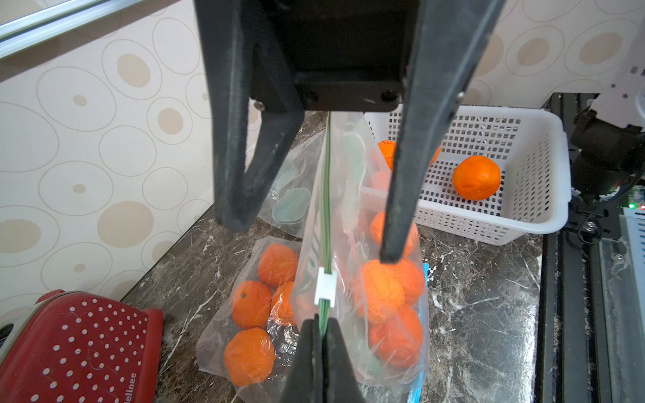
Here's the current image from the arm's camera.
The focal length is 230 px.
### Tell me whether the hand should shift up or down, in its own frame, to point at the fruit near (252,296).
down

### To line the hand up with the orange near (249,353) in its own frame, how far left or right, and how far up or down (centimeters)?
left: 10.0 / down: 23.8

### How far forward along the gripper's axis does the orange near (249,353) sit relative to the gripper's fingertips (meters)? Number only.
0.132

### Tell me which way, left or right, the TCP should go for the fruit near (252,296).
left

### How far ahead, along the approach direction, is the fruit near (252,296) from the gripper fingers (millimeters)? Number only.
199

